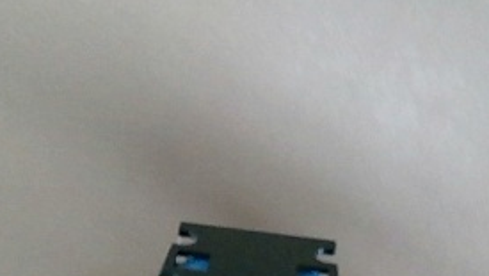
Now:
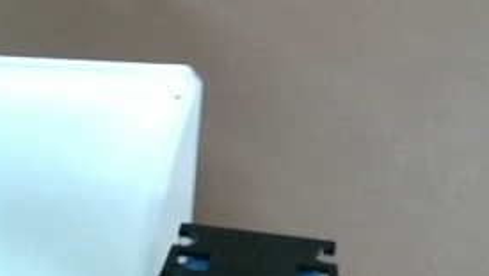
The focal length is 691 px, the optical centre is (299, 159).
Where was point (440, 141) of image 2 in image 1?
out of view
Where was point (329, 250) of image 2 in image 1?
on the gripper
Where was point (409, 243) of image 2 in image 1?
out of view
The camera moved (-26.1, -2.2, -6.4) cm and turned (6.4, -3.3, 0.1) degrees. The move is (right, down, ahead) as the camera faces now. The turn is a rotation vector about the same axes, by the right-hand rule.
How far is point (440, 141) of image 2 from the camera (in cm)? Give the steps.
In image 1: out of view, so can't triangulate
Estimated depth ≈ 43.6 cm
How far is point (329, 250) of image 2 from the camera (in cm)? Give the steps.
In image 1: it moves with the camera, so can't triangulate
Estimated depth ≈ 14.8 cm
